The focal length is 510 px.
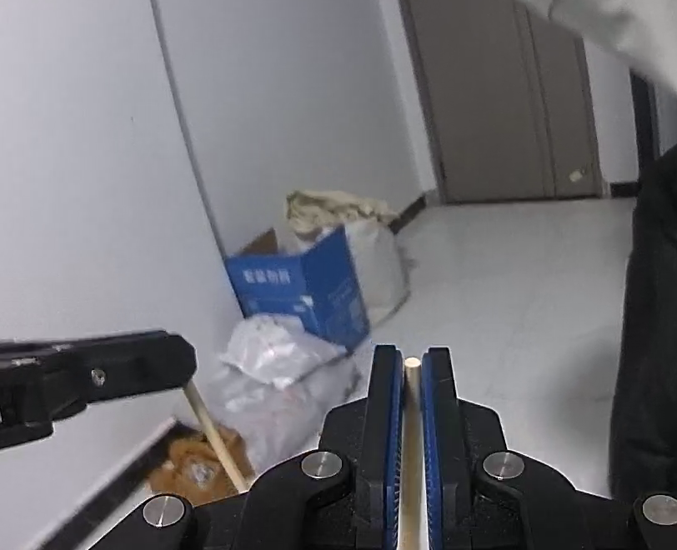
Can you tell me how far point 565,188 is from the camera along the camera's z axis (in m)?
2.244

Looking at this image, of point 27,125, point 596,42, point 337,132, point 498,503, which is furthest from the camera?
point 337,132

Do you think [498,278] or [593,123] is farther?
[593,123]

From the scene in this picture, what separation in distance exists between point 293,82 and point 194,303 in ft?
2.842

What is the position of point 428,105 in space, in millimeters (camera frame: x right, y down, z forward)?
(435, -833, 2411)

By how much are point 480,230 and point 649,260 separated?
1.910 meters

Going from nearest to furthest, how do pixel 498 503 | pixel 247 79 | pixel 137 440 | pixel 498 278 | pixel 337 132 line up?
pixel 498 503 < pixel 137 440 < pixel 247 79 < pixel 498 278 < pixel 337 132

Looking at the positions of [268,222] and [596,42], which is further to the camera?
[268,222]

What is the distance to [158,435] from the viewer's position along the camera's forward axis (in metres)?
1.261

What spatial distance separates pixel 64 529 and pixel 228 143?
3.825 ft

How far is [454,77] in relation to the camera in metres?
2.276

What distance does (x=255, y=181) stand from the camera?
1.608 m

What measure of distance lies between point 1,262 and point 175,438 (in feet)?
2.092

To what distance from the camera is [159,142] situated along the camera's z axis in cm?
128.0

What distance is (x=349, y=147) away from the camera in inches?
80.70

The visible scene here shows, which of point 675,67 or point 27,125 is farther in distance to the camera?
point 27,125

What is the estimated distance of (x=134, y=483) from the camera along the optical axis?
1180 millimetres

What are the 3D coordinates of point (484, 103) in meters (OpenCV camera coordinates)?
(0.679, -0.806, 2.261)

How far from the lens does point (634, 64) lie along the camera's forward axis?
226 mm

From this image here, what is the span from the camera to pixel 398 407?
9.9cm

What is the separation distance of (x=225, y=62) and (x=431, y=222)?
4.347 ft

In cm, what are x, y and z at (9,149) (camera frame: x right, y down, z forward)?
(-73.1, -24.8, 93.7)

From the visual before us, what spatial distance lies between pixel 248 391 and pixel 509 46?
5.973ft
